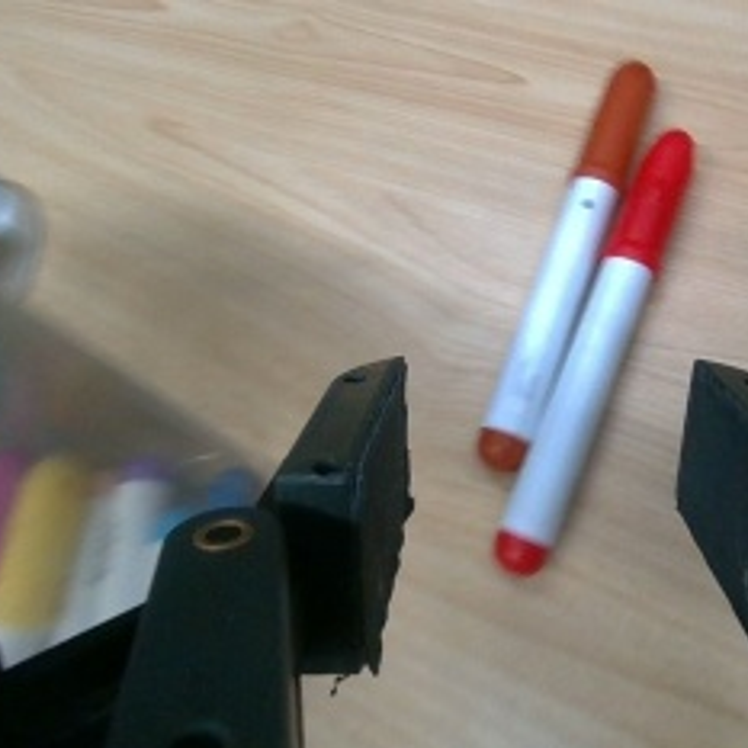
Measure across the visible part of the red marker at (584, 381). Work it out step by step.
Actual size ≈ 13.3 cm
Endpoints: (514, 569), (679, 133)
Size in pixels = √((679 − 514)² + (569 − 133)²) = 466 px
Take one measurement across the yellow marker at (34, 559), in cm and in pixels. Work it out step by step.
Actual size ≈ 2.0 cm
Endpoints: (3, 551), (68, 569)
Size in pixels = √((68 − 3)² + (569 − 551)²) = 67 px
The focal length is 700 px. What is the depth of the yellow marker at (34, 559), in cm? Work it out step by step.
Distance = focal length × actual size / size in pixels = 700 × 2.0 / 67 = 20.9 cm
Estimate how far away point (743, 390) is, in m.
0.092
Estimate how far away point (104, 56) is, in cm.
30.5
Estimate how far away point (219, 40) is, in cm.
29.0
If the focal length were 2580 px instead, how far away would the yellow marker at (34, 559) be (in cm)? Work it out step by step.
Distance = focal length × actual size / size in pixels = 2580 × 2.0 / 67 = 77.0 cm
